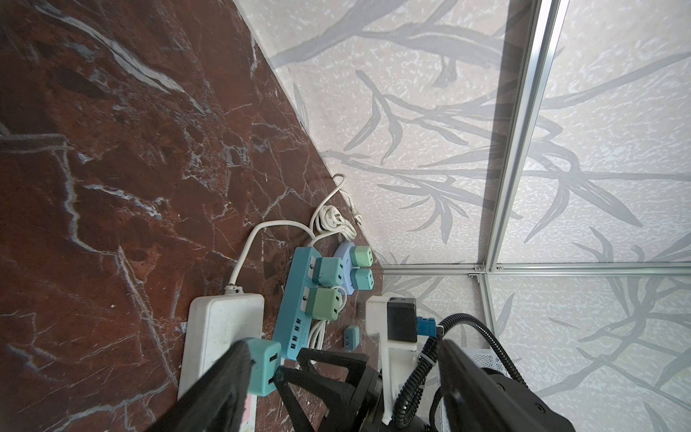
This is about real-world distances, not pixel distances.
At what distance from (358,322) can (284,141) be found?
1.658ft

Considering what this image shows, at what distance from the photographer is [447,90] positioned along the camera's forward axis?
0.430 m

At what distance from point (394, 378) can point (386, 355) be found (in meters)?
0.023

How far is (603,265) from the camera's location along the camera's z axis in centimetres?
77.7

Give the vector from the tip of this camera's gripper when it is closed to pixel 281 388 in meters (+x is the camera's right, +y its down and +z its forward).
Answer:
(-0.059, 0.103, 0.135)

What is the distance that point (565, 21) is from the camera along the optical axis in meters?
0.331

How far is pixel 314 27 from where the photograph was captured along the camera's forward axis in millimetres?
378

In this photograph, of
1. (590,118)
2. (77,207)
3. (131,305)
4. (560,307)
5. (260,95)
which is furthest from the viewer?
(560,307)

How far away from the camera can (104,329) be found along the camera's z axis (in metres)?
0.181

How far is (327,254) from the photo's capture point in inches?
20.97

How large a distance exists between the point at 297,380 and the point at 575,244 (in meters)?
0.892

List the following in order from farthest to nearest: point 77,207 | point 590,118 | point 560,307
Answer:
point 560,307
point 590,118
point 77,207

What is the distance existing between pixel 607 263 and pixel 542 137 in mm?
619

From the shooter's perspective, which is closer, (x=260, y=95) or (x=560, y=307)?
(x=260, y=95)

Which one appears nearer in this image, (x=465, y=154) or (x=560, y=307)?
(x=465, y=154)

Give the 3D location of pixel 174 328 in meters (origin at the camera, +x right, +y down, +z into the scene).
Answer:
(-0.160, 0.100, 0.228)

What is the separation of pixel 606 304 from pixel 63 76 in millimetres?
1197

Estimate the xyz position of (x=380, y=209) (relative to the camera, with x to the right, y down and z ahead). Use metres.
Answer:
(0.107, -0.016, 0.728)

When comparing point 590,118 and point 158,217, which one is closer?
point 158,217

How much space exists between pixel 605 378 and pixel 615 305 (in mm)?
203

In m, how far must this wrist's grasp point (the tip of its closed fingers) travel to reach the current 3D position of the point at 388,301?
0.131

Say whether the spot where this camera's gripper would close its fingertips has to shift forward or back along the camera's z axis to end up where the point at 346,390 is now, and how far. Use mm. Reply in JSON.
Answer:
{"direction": "forward", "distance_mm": 115}

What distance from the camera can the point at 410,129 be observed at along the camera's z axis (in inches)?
19.73

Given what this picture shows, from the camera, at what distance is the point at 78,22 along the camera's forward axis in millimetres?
182

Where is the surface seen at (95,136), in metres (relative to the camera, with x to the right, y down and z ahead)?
(-0.191, -0.056, 0.185)

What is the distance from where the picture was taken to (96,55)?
190 mm

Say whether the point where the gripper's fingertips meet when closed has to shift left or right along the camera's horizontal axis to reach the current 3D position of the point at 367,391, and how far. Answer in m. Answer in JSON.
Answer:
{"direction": "right", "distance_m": 0.021}
